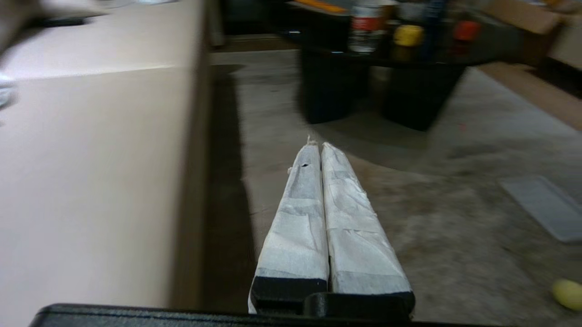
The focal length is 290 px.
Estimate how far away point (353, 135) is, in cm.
128.9
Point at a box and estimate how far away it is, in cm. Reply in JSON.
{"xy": [538, 22], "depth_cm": 176.4}
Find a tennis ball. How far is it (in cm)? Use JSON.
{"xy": [566, 289], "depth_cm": 73.0}
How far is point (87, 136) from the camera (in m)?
0.516
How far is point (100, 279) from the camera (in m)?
0.326
